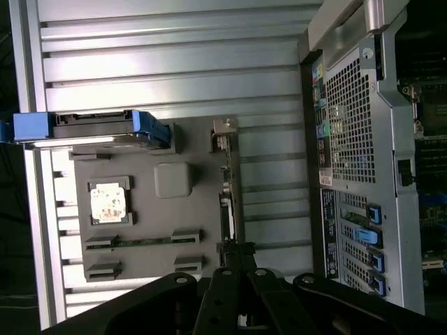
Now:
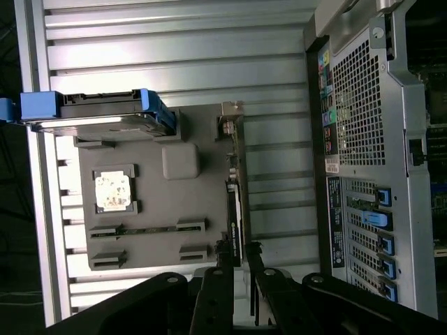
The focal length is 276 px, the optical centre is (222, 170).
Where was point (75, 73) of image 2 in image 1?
[71, 85]
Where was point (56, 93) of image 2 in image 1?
[48, 114]
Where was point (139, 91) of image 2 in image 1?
[130, 112]
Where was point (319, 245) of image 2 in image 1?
[313, 255]
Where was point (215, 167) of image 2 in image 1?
[210, 179]
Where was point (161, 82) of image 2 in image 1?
[158, 94]
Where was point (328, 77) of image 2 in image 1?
[322, 91]
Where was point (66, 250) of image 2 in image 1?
[62, 260]
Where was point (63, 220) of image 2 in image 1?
[59, 231]
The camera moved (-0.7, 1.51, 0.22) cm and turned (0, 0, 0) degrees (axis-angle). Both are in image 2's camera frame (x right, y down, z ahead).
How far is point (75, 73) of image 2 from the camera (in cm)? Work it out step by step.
Match in image 1: (71, 85)
Lens distortion: small
Without the rotation = (71, 85) rotated by (0, 0, 0) degrees = (71, 85)
Shift in y = 85 - 73 = 12 px
Pixels from centre = 85 - 170 = -85 px
Depth = (focal length × move down - pixels from centre × move ahead) / shift = (276 × 1.51 - (-85) × 0.22) / 12 = (416.76 - (-18.7)) / 12 = 435.46 / 12 = 36.3 cm
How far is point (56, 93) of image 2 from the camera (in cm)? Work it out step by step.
Match in image 1: (48, 114)
Lens distortion: small
Without the rotation = (48, 114) rotated by (0, 0, 0) degrees = (48, 114)
Shift in y = 114 - 93 = 21 px
Pixels from centre = 114 - 170 = -56 px
Depth = (focal length × move down - pixels from centre × move ahead) / shift = (276 × 1.51 - (-56) × 0.22) / 21 = (416.76 - (-12.32)) / 21 = 429.08 / 21 = 20.4 cm
